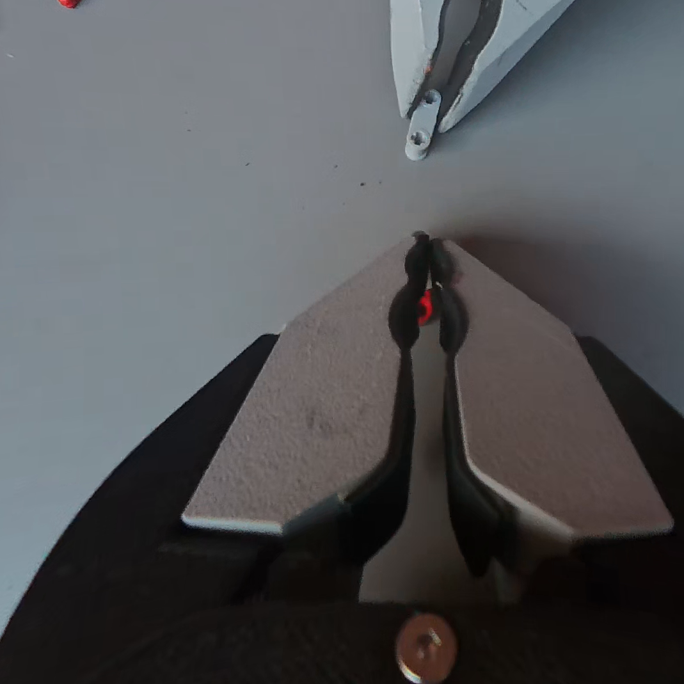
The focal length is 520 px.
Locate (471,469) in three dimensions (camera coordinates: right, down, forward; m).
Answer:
(0.019, 0.017, 0.071)

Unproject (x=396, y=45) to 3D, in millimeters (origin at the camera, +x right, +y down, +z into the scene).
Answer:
(18, -92, 149)

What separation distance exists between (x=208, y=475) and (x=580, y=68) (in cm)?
18.2

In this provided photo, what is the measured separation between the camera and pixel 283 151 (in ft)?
0.549

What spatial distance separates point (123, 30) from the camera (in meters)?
0.178

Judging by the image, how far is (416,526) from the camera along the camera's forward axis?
145 mm

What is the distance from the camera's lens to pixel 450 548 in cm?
14.3

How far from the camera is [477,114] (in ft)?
0.545

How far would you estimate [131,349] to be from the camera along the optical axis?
0.158 m

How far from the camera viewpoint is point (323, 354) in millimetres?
94

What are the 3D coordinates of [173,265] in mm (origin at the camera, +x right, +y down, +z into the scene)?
(-47, -24, 162)

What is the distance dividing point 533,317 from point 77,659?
3.18 inches

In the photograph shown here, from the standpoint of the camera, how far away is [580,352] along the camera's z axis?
86mm

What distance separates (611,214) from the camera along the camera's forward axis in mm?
156
